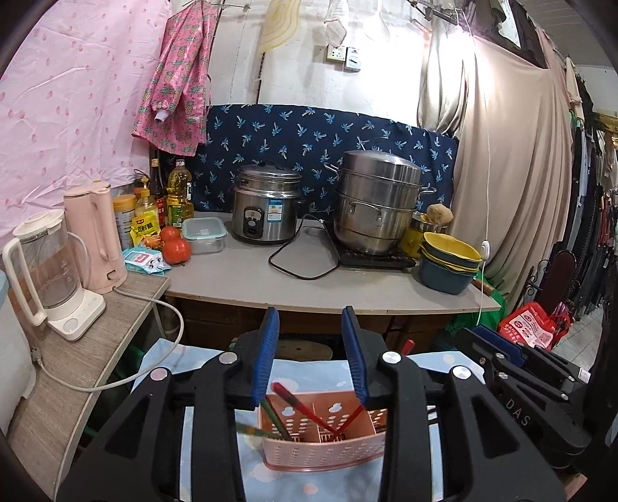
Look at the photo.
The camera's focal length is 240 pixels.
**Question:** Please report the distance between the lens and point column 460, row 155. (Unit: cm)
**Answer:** 85.0 centimetres from the camera.

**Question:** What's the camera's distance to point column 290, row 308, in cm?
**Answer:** The camera is 55.5 centimetres from point column 290, row 308.

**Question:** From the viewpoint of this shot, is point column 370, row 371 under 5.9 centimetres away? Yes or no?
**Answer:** no

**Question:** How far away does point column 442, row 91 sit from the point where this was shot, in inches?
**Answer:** Around 32.7 inches.

